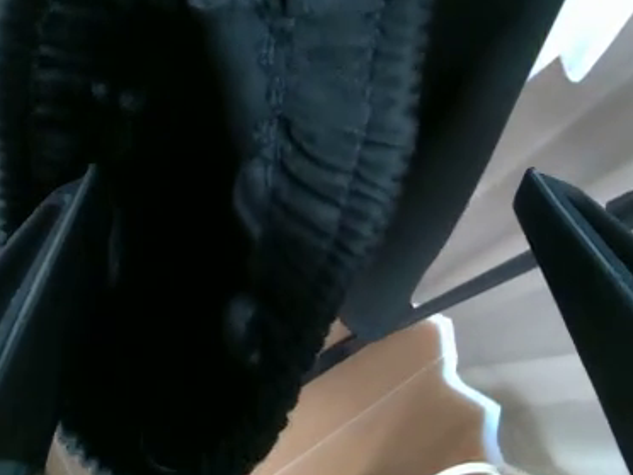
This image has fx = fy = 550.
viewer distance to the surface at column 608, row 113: 77.1 cm.
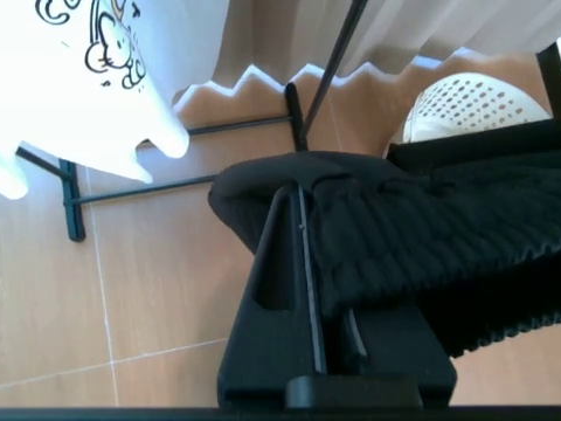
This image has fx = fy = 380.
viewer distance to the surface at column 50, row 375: 114.2 cm.
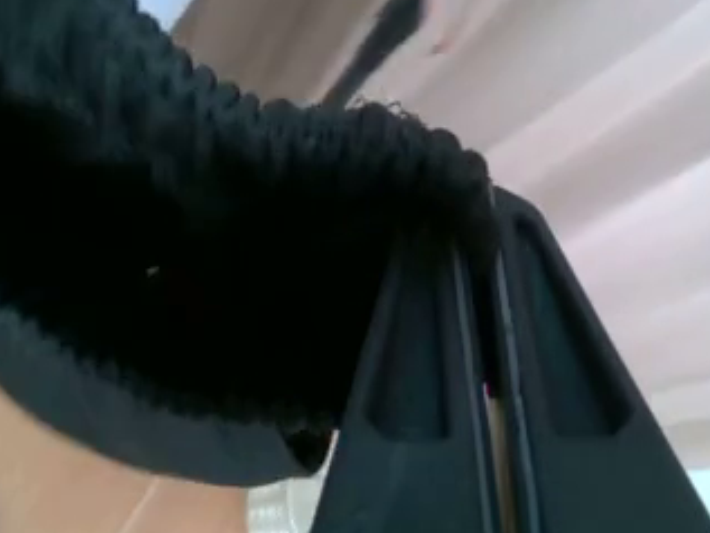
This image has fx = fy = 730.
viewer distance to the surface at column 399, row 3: 56.6 cm.
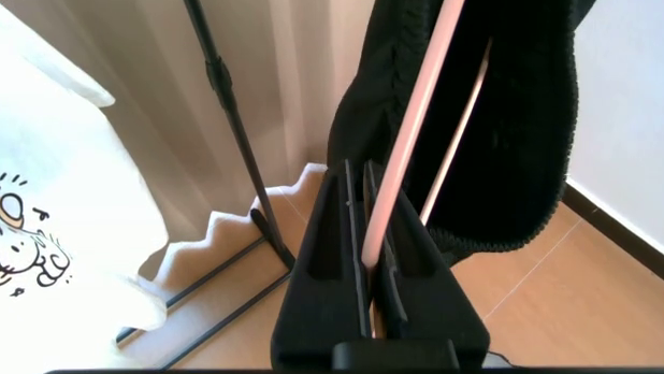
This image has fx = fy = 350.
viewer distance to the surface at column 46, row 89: 49.5 cm.
